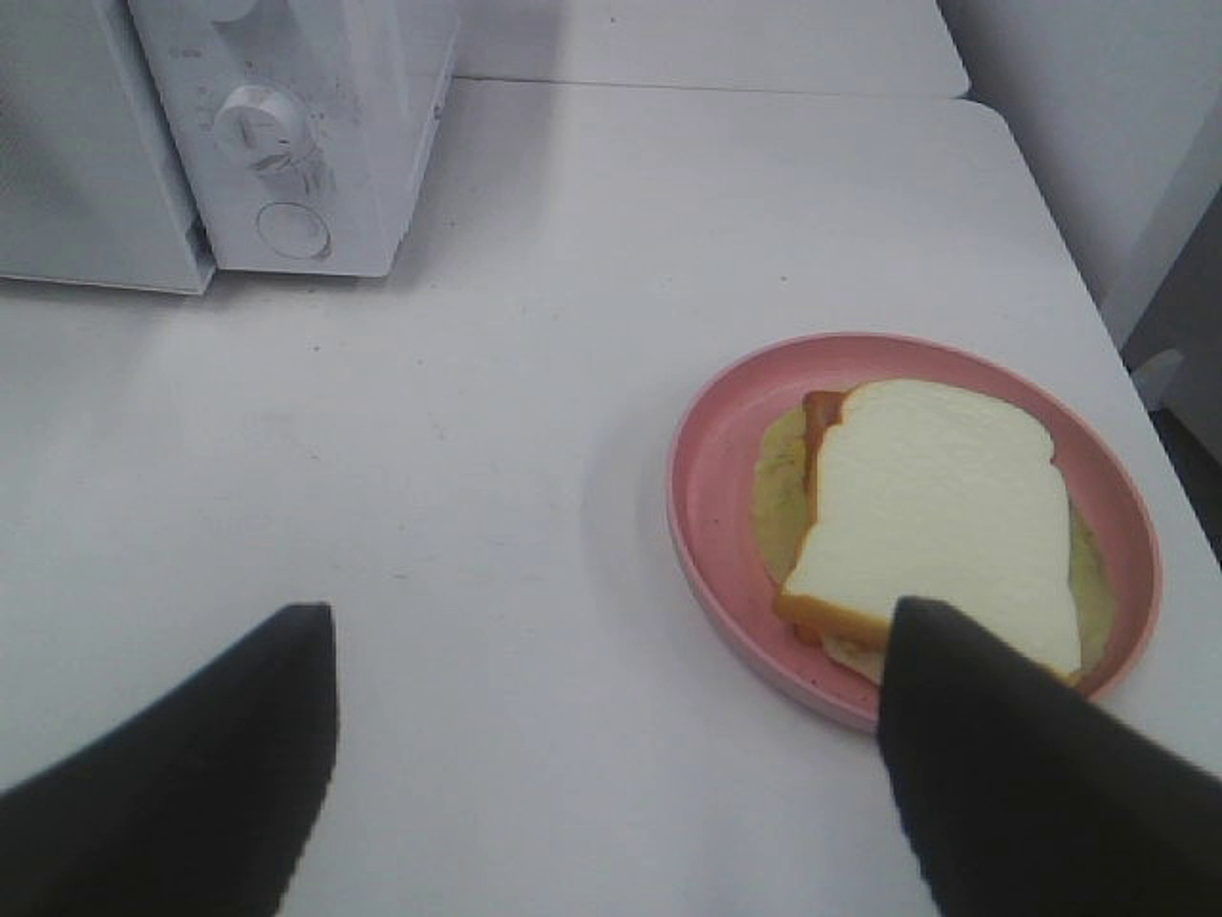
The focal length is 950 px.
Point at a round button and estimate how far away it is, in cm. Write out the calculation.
Location: (294, 230)
Edges: (258, 231), (327, 231)
Size in pixels = 327 - 258 = 69 px
True size ≈ 3.6 cm
Distance from the camera = focal length * true size / size in pixels = 950 * 3.6 / 69 = 49.6 cm
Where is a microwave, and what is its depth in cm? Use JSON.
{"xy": [188, 138], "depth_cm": 45.9}
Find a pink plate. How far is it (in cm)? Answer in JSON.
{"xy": [722, 425], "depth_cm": 45.7}
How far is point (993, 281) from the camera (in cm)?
56.3
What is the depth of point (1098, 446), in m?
0.43
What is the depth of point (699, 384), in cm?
49.8
